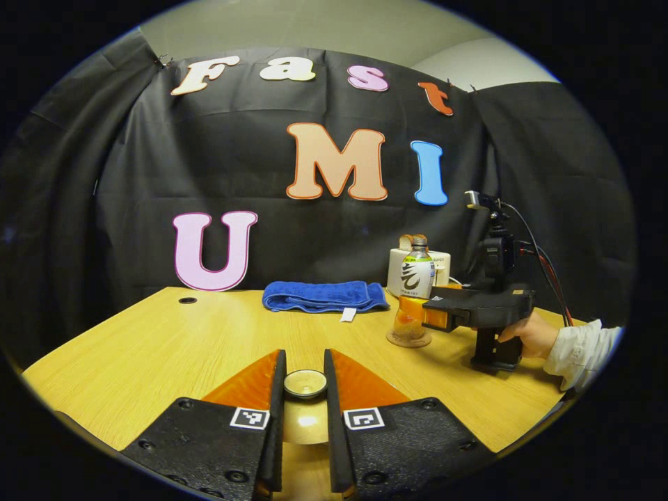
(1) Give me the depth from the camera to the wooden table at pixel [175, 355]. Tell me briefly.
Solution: Depth: 24.6cm.
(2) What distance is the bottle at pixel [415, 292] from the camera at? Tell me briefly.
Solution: It's 36.7cm away.
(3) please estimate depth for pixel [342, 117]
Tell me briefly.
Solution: I'd say 73.8cm.
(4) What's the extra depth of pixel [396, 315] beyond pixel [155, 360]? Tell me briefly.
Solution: My estimate is 19.2cm.
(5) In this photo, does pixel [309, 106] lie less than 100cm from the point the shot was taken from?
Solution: yes
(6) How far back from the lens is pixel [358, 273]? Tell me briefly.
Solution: Depth: 83.5cm.
